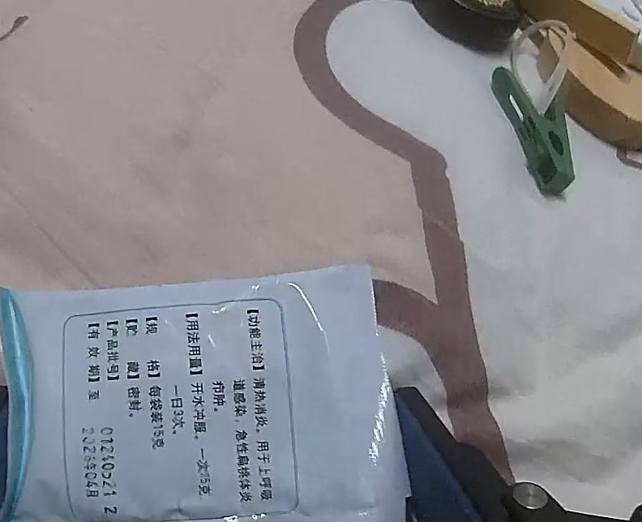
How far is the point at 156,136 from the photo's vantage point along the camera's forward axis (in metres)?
0.145

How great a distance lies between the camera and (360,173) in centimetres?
15.3

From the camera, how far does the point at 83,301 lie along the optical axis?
0.350 feet

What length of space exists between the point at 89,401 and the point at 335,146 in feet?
0.347

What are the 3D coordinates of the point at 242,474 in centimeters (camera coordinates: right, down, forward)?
(-1.5, 4.6, 10.0)

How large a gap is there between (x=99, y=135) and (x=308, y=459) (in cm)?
11.2

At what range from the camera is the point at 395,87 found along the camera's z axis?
0.578 ft

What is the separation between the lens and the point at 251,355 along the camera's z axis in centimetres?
10.9

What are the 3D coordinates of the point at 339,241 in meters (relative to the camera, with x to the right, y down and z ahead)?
(0.005, -0.005, 0.139)

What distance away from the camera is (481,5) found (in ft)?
0.607

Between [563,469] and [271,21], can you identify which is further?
[271,21]

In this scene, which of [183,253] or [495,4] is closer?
[183,253]

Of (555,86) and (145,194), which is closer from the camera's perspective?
(145,194)

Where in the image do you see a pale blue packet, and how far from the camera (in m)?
[196, 406], 0.103 m

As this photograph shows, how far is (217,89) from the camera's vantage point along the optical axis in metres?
0.159

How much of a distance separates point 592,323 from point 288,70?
137 mm

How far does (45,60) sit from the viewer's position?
147 mm

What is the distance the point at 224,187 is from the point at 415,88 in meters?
0.085
